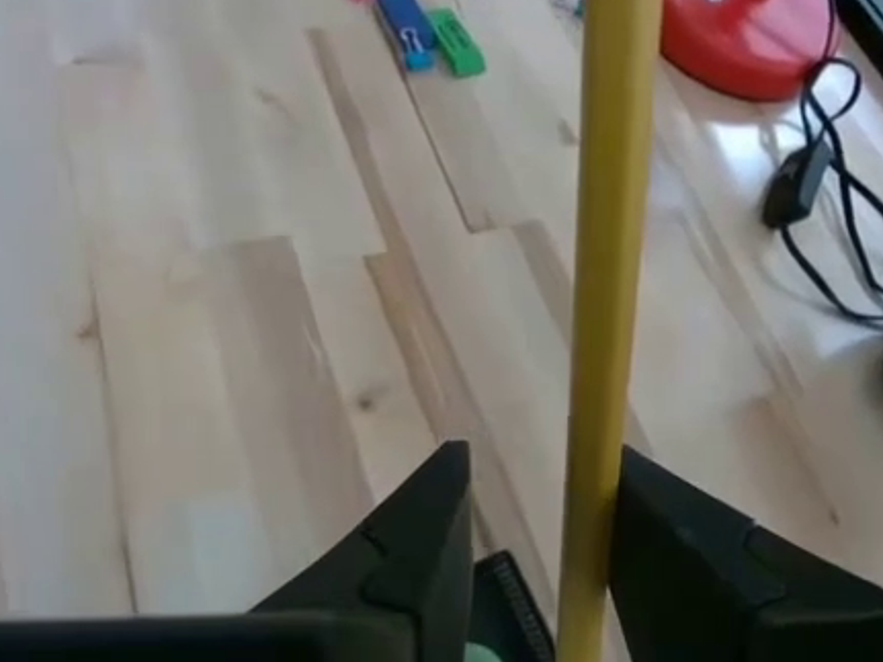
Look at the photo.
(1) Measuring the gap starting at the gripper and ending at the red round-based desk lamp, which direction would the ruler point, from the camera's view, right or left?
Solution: Right
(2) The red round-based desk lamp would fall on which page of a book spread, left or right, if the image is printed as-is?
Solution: Right
